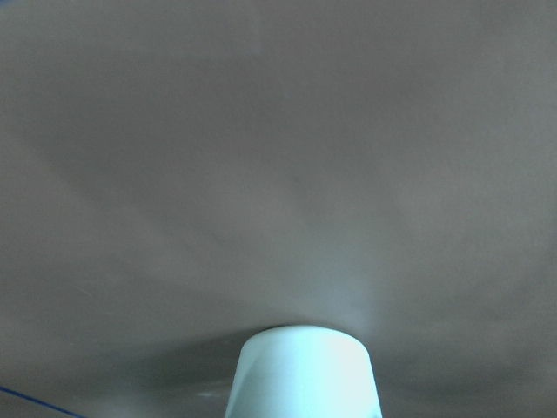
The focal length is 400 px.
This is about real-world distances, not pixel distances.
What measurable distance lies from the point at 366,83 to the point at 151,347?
0.171 m

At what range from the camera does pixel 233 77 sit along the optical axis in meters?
0.080

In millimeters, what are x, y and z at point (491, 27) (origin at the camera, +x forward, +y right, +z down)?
(70, 37, -32)

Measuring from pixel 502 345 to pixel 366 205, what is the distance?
0.377 ft

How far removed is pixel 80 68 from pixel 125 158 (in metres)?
0.024

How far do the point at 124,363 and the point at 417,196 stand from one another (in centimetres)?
18.9

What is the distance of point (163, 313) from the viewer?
6.59 inches

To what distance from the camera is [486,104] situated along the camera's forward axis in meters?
0.082

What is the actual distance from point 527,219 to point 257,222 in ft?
0.242

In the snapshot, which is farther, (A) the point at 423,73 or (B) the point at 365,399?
(B) the point at 365,399

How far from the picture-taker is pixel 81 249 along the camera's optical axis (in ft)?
0.436

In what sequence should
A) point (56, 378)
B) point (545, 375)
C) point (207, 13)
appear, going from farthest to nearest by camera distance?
1. point (56, 378)
2. point (545, 375)
3. point (207, 13)

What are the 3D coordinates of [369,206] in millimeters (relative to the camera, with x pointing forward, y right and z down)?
(108, 24, -1)

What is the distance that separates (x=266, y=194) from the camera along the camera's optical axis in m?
0.107

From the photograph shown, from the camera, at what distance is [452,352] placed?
0.600ft

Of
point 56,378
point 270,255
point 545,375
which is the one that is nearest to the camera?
point 270,255

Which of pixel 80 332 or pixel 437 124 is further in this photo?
pixel 80 332

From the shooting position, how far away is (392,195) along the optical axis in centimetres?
10.4

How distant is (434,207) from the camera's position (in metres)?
0.107

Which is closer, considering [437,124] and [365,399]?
[437,124]

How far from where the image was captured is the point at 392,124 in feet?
0.285

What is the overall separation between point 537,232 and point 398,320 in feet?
0.214

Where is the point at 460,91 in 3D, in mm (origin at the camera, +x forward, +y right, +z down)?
(80, 36, -24)
